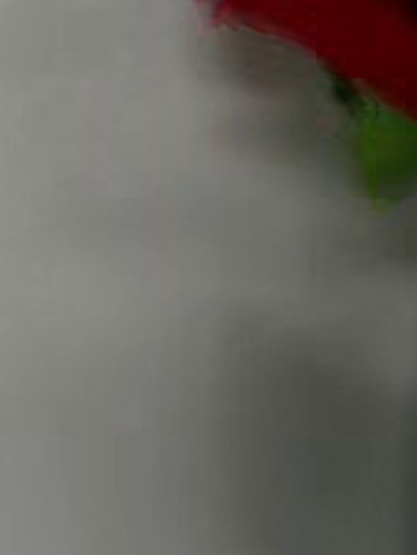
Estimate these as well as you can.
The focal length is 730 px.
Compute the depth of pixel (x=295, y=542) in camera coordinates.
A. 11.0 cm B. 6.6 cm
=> A
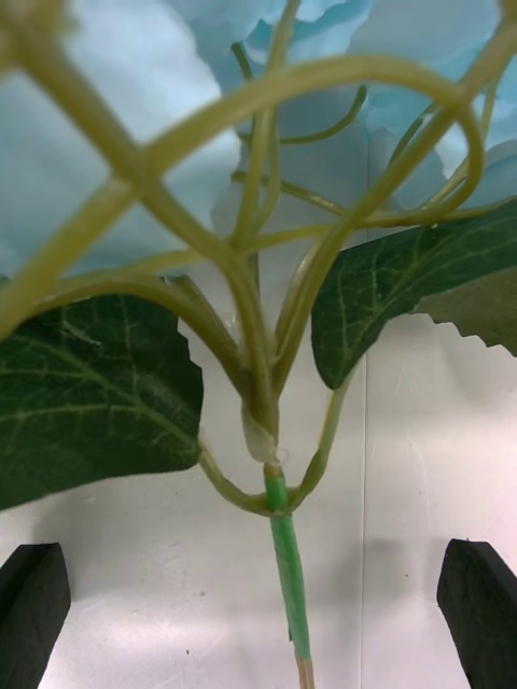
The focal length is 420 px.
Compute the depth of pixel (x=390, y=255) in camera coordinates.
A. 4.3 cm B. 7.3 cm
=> B
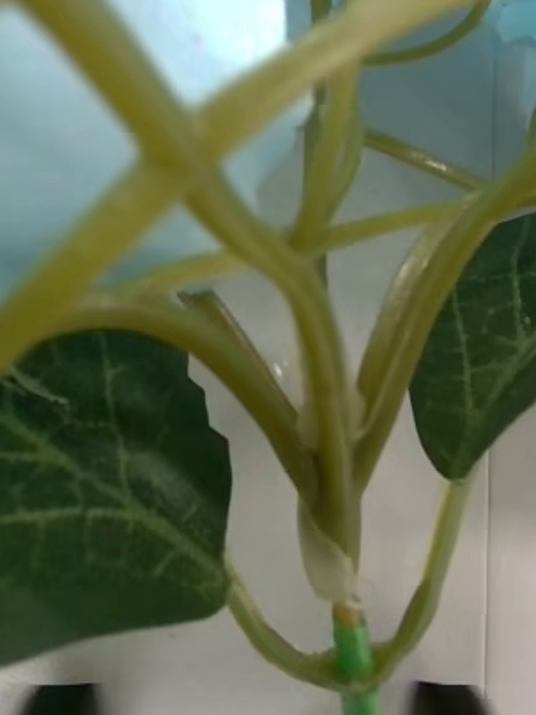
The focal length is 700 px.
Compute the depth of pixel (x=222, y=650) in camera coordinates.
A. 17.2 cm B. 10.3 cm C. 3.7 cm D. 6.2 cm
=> B
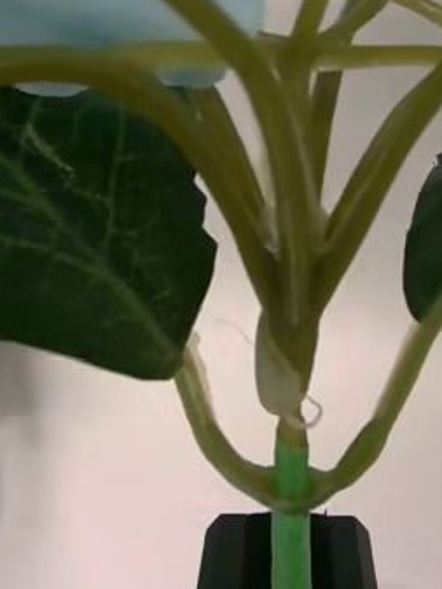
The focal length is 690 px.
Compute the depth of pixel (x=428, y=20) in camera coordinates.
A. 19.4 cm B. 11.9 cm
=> A
